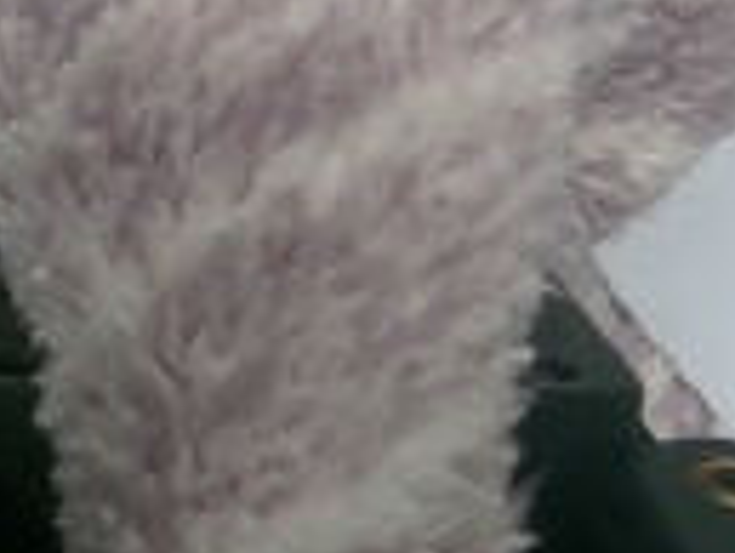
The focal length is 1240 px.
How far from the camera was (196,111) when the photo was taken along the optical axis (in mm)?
66

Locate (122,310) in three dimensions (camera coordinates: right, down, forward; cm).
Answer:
(-1.4, 0.2, 6.8)

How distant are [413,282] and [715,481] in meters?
0.023

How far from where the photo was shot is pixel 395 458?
0.227 feet

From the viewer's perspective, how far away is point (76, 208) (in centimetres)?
6.9

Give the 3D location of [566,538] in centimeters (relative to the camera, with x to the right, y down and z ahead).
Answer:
(1.2, 1.6, 8.0)

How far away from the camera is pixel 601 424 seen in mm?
79

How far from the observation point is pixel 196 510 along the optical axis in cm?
6.8

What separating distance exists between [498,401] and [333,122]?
1.9 cm

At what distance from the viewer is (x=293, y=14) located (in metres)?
0.066

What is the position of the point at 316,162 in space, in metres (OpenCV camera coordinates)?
(-0.003, -0.006, 0.067)

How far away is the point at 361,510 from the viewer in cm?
6.9

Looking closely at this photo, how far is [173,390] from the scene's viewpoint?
6.8 centimetres

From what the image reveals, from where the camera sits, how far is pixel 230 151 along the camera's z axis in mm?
67

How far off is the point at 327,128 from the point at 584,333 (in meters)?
0.028
